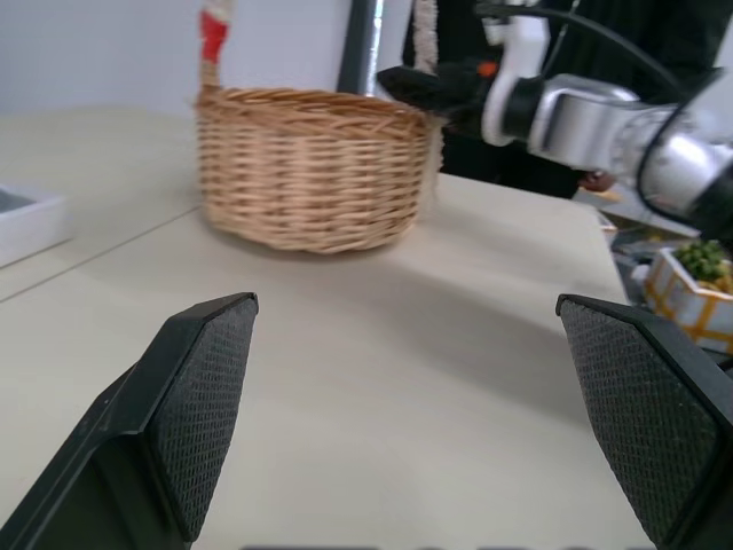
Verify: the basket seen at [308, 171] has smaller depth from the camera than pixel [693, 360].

no

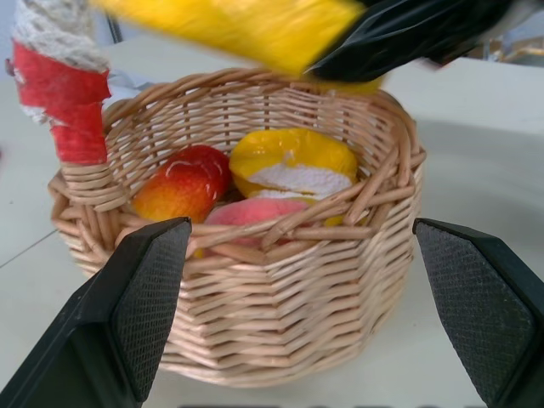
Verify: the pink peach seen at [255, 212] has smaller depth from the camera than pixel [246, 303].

no

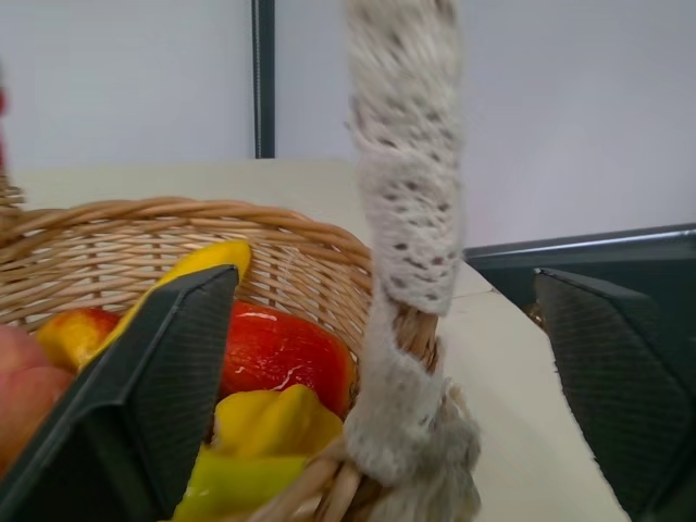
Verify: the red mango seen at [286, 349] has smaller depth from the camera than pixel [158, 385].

no

